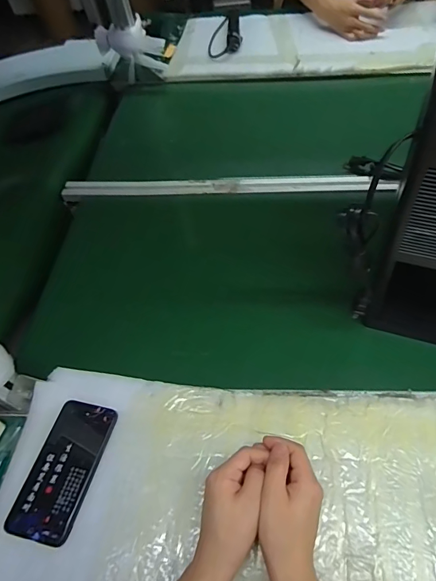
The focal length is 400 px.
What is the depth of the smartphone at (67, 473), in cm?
48.9
